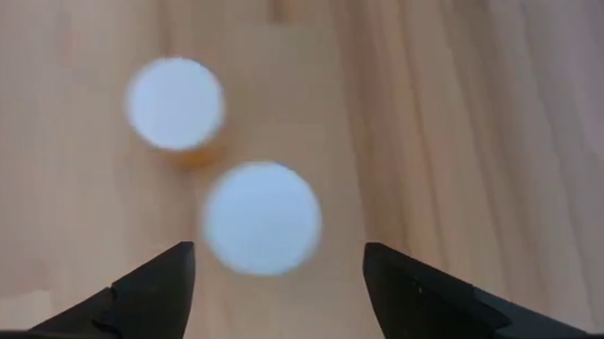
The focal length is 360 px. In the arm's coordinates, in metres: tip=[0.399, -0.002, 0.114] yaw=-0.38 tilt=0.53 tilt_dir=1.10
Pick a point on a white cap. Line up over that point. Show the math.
White cap: pixel (260, 208)
Where the gripper would land: (274, 255)
Error right in the picture ~ -0.005 m
Error up in the picture ~ 0.017 m
Picture right, in the arm's axes = (cos(yaw), sin(yaw)) = (cos(-0.38), sin(-0.38)) = (0.929, -0.371)
Picture up, in the arm's axes = (-sin(yaw), cos(yaw)) = (0.371, 0.929)
Move = error right * picture right + error up * picture up = -0.005 * (0.929, -0.371) + 0.017 * (0.371, 0.929) = (0.002, 0.018) m
Goal = tip + move = (0.399, -0.002) + (0.002, 0.018) = (0.401, 0.016) m
Distance to move = sqrt(0.002**2 + 0.018**2) = 0.018 m
Lined up to begin with (within 0.02 m)? 0.018 < 0.02, so yes
